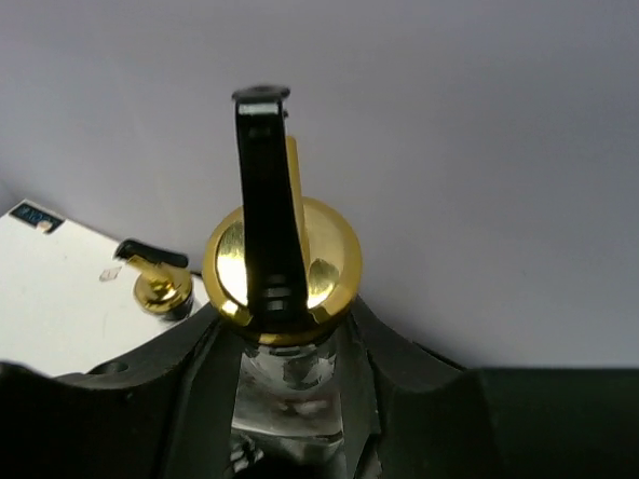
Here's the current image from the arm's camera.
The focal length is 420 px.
Depth-wise, the point at column 84, row 337 or the point at column 141, row 244: which comes first?
A. the point at column 141, row 244
B. the point at column 84, row 337
Answer: A
How far is the point at column 283, row 264 away from the point at column 94, row 320?
A. 2.083 meters
B. 0.551 meters
C. 1.071 meters
Answer: B
i need the depth for the point at column 530, row 117
A. 1.101 meters
B. 0.416 meters
C. 0.256 meters
D. 0.677 meters
Answer: C
Find out if the point at column 283, row 264 is farther than 0.2 meters from the camera
A. Yes
B. No
Answer: B
Assess if the point at column 22, row 311 is at a larger distance from the camera than the point at column 257, row 254.
A. No
B. Yes
Answer: B
